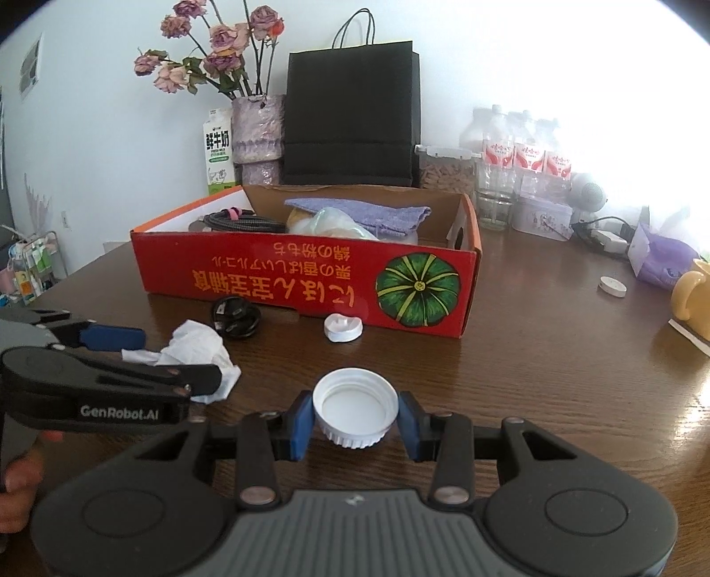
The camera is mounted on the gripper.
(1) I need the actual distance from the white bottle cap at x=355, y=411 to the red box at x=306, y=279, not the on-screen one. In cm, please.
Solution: That's roughly 13.3 cm.
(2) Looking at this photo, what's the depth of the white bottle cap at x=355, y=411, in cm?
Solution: 13.9 cm.
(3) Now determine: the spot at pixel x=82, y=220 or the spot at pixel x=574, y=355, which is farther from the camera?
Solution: Probably the spot at pixel x=82, y=220.
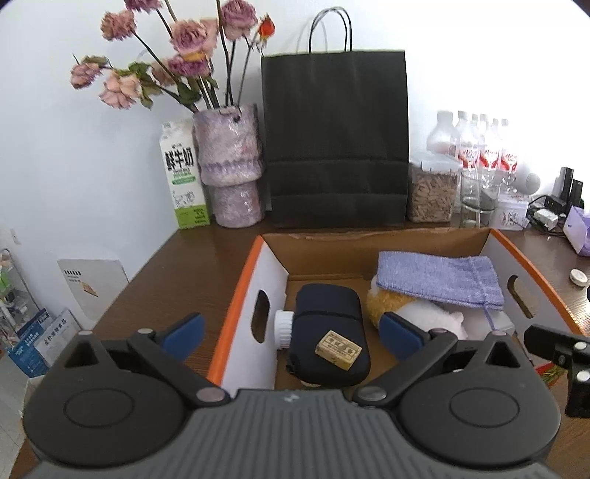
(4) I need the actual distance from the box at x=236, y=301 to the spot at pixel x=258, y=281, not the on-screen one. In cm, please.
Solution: That's roughly 5.7 cm.
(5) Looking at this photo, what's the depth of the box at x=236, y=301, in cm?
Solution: 23.9 cm.
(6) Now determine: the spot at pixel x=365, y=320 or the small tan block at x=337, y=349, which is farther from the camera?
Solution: Probably the spot at pixel x=365, y=320.
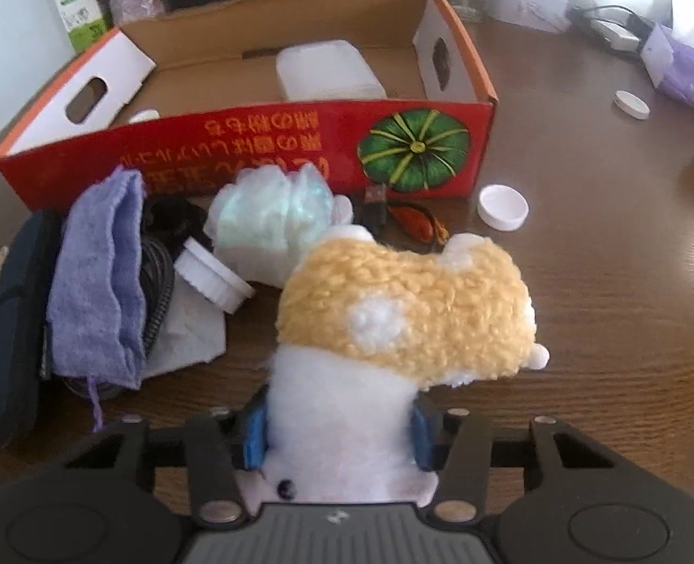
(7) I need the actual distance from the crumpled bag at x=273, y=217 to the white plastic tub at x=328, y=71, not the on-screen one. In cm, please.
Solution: That's roughly 14.6 cm.
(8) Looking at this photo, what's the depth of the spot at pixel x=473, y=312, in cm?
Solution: 12.0 cm.
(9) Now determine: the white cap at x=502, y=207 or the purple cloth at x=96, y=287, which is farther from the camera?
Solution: Probably the white cap.
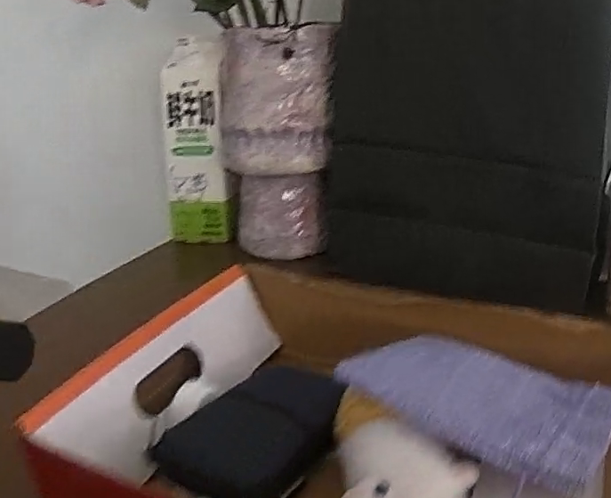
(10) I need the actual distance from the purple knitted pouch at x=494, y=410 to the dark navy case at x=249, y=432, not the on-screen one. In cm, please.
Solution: That's roughly 13.2 cm.
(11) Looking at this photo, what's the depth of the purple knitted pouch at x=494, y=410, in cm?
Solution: 32.6 cm.
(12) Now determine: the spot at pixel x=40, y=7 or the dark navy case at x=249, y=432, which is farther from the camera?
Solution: Probably the spot at pixel x=40, y=7.
